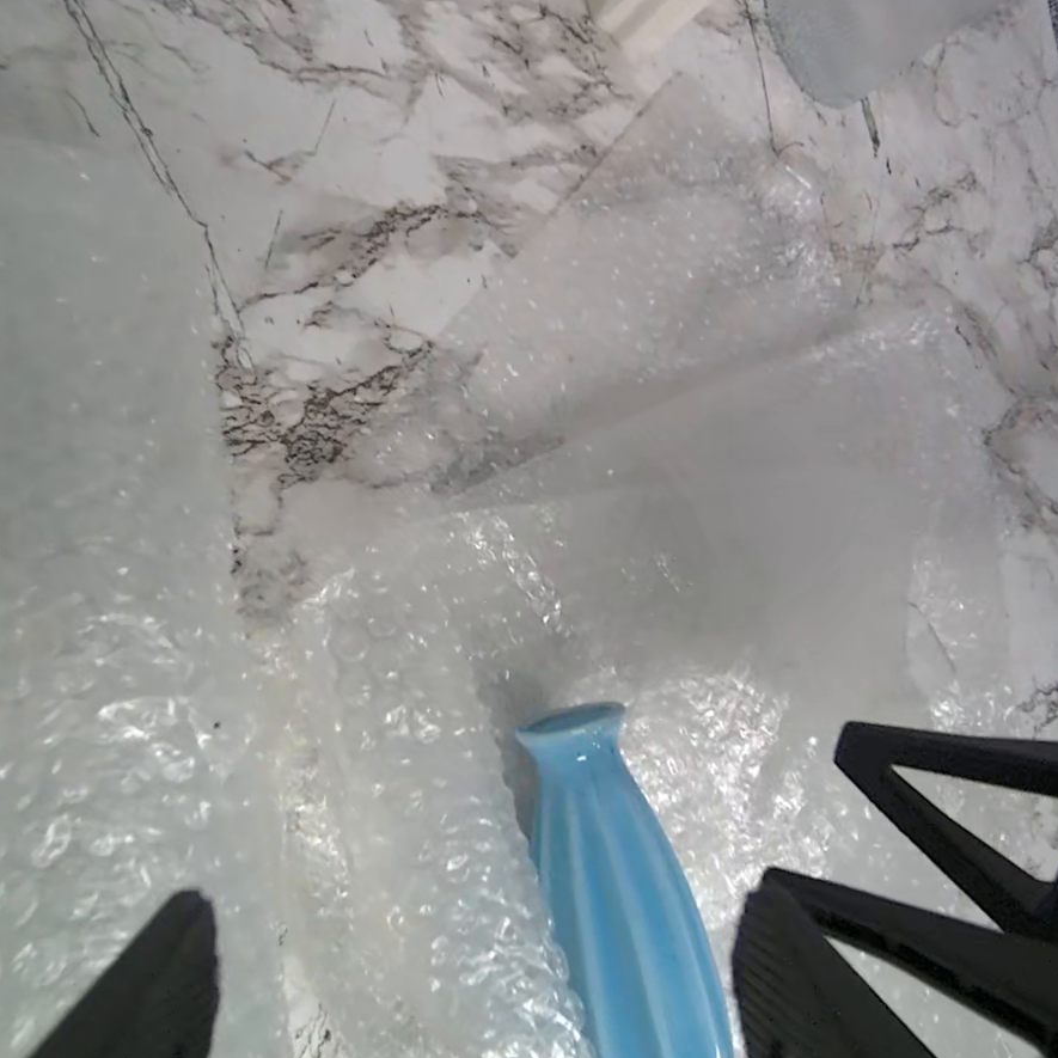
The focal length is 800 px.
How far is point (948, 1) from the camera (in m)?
0.398
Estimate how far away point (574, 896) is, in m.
0.238
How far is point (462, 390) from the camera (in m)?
0.300
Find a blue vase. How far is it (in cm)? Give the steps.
Pixel: (618, 894)
Opposite edges: (568, 961), (699, 918)
Size in pixels = √((699 - 568)² + (961 - 918)²) = 138 px
Real size ≈ 4.0 cm
Depth = focal length · real size / size in pixels = 800 · 4.0 / 138 = 23.2 cm
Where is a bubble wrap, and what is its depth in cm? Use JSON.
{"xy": [20, 784], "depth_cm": 14.6}
